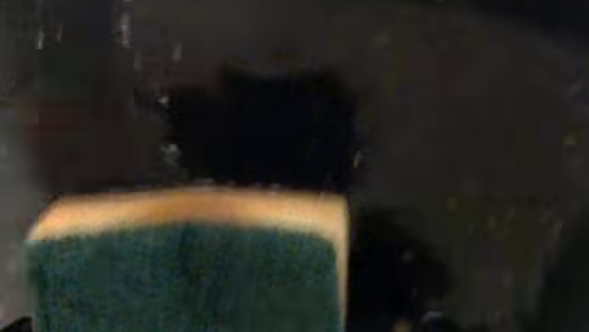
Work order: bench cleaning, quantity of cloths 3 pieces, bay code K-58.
> Is the spot at pixel column 225, row 255 nearer to the camera than the spot at pixel column 369, row 106, or the other way round?
The spot at pixel column 225, row 255
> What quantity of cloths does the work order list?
The work order lists 3 pieces.
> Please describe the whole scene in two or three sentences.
The photo is blurry and dark. A dark green object with a light orange edge along its top stands at the lower left. Behind it is a murky grey-brown background with black patches and a few faint specks.
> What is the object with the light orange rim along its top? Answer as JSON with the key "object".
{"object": "a dark green panel or pad with a light orange edge, possibly a sponge"}
> Please report the distance between the lens and the spot at pixel column 412, row 285. (Unit: centimeters)
About 10.6 centimeters
> Please report the distance between the lens and the spot at pixel column 283, row 240. (Unit: centimeters)
About 7.8 centimeters
> Which object lies further away from the lens, the spot at pixel column 14, row 177 or the green-and-yellow sponge at column 185, row 308?
The spot at pixel column 14, row 177
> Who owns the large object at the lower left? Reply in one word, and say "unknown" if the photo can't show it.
Unknown
